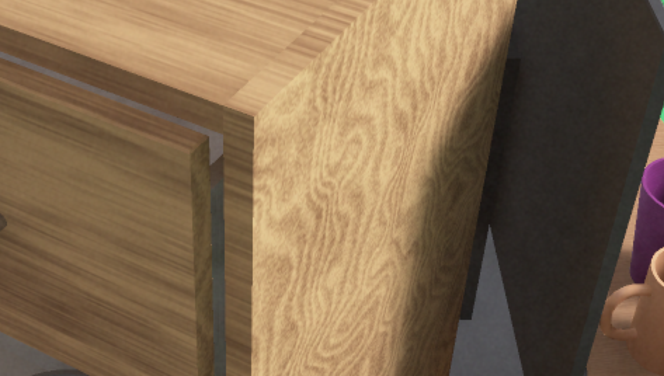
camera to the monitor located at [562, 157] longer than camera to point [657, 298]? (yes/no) No
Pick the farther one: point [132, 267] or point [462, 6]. Point [462, 6]
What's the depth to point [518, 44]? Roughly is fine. Around 0.84 m
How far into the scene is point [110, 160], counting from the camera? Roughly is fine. Around 0.40 m
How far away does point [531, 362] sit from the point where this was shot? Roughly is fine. Around 0.78 m
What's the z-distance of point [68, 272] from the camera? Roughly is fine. Around 0.45 m
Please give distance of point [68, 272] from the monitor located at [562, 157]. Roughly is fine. Around 0.37 m
